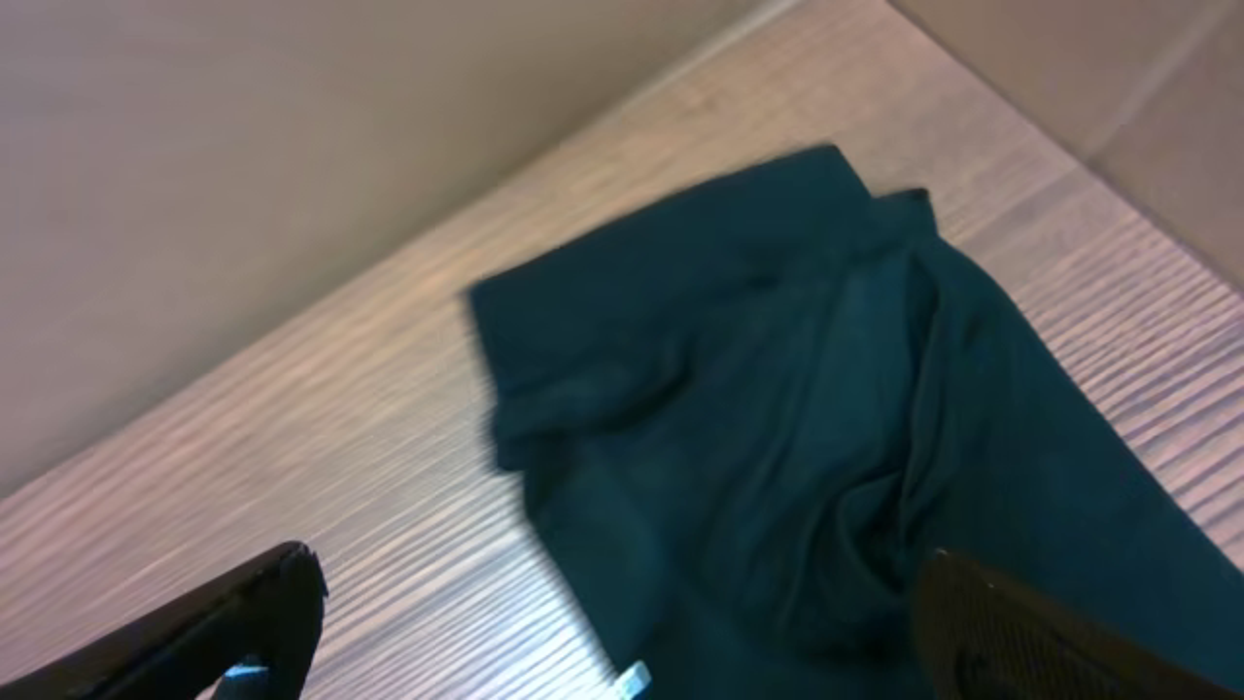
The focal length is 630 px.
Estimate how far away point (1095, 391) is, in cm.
24.9
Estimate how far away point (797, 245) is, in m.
0.29
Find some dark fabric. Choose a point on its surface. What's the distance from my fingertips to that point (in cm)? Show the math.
Where the fingertips would meet: pixel (614, 579), depth ≈ 9.5 cm
Dark fabric: pixel (792, 415), depth ≈ 26.4 cm
Ahead = object depth - fingertip depth = 26.4 - 9.5 = 16.9 cm
Right of the fingertips ≈ 7.4 cm
Down from the fingertips ≈ -0.7 cm
Straight-line distance = √(ahead² + right² + down²) = √(16.9² + 7.4² + (-0.7)²) = 18.5 cm
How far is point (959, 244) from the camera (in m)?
0.28
